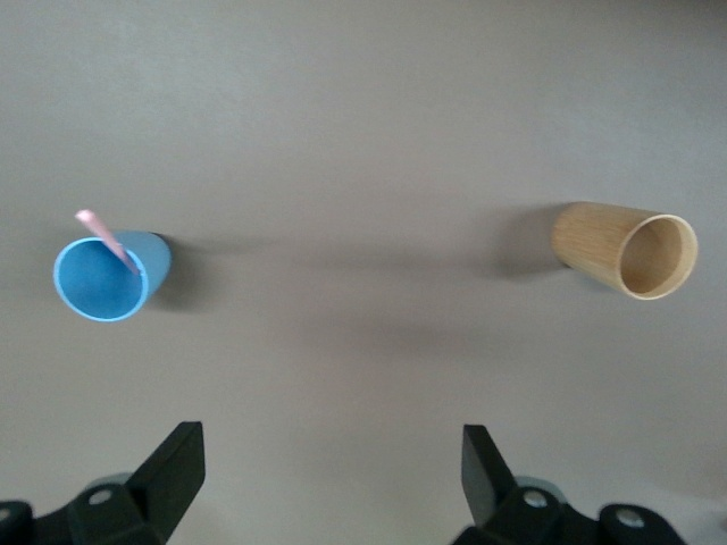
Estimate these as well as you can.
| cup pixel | (106, 276) |
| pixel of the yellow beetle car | can't see any yellow beetle car |
